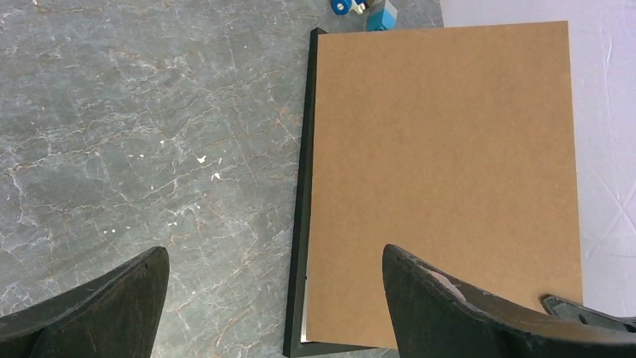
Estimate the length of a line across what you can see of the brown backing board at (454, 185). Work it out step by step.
True size ≈ 30.1 cm
Edge pixels: (312, 193), (575, 179)
Size in pixels = √((575 - 312)² + (193 - 179)²) = 263 px
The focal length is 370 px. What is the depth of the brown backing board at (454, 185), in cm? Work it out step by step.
Distance from the camera = focal length · true size / size in pixels = 370 · 30.1 / 263 = 42.3 cm
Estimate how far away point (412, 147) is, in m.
0.461
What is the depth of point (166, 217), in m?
0.376
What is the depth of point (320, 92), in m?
0.500
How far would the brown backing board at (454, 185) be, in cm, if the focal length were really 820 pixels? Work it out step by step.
Distance from the camera = focal length · true size / size in pixels = 820 · 30.1 / 263 = 93.8 cm
